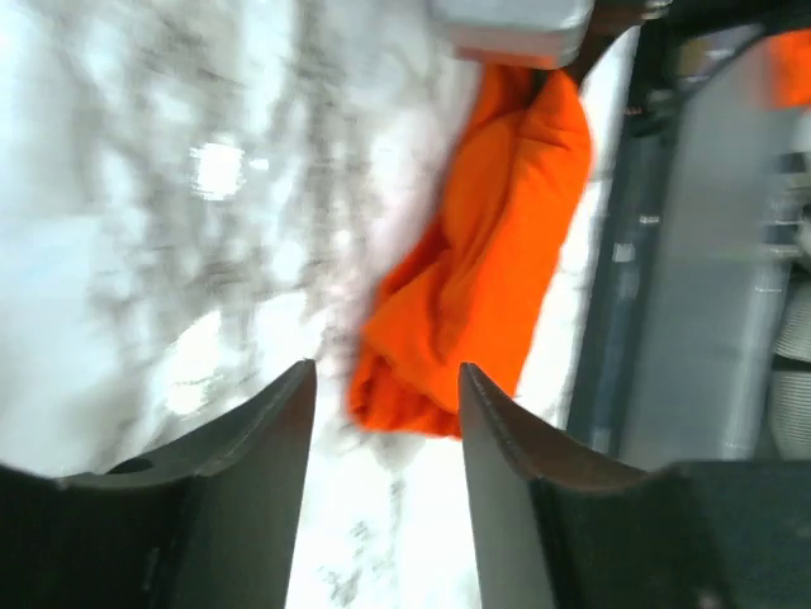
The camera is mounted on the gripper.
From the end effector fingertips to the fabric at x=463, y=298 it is 0.088 m.
